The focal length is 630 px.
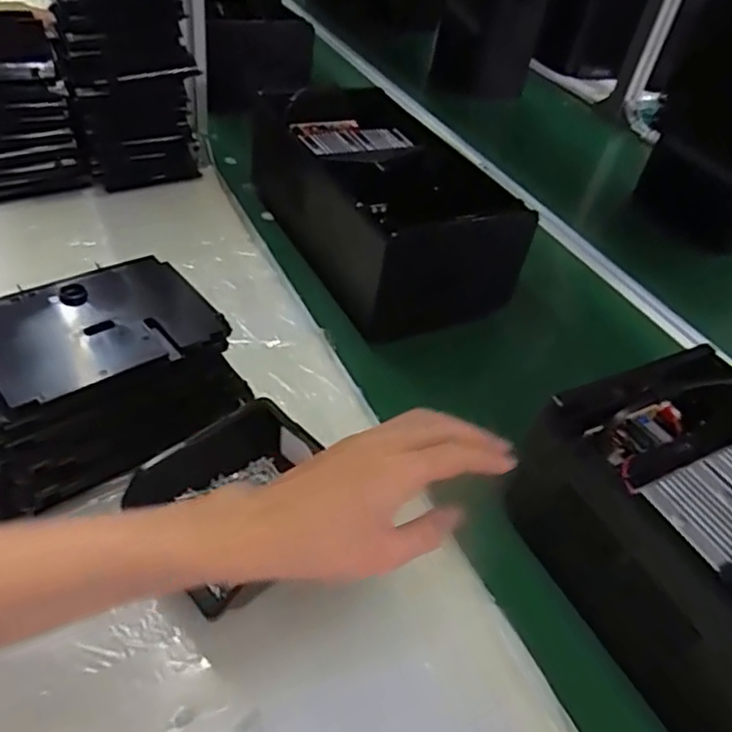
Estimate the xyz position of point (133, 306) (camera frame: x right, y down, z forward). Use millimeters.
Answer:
(-192, -49, 520)

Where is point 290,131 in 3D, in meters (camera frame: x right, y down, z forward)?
(-0.097, -0.303, 0.807)

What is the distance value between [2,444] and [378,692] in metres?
0.306

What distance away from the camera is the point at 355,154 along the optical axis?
75.6cm

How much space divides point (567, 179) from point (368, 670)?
1208mm

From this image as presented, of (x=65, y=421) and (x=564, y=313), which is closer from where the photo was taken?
(x=65, y=421)

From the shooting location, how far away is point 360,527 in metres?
0.332

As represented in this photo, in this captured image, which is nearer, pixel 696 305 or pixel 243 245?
pixel 243 245

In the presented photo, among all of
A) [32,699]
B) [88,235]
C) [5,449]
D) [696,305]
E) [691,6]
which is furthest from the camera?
[691,6]

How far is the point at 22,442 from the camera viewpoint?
0.447 meters

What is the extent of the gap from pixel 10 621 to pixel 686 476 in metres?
0.446

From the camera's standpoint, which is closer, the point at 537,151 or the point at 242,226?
the point at 242,226

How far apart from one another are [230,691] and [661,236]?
92.5cm

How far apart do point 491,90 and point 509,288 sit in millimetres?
779

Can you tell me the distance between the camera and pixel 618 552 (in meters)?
0.439

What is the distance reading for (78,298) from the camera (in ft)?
1.688

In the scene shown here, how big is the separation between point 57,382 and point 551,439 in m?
0.357

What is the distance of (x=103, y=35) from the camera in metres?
0.709

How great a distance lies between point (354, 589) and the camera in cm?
45.5

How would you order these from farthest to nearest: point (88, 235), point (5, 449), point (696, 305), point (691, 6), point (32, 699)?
point (691, 6) > point (696, 305) > point (88, 235) > point (5, 449) > point (32, 699)

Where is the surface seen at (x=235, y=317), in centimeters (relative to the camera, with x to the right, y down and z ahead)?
(-13.7, -5.1, 66.1)

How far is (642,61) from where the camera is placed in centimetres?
119.5

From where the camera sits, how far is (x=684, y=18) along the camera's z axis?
1240 millimetres
